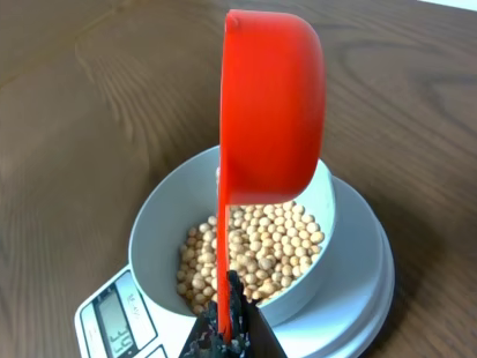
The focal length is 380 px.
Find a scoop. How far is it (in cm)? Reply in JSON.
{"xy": [273, 76], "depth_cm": 9.6}
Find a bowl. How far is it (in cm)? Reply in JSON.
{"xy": [180, 203], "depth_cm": 24.9}
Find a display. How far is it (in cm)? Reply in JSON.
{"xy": [111, 310], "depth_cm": 28.0}
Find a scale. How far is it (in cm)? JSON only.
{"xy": [132, 334], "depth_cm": 25.8}
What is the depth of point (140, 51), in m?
0.626
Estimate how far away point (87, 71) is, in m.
0.665
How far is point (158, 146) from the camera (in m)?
0.426
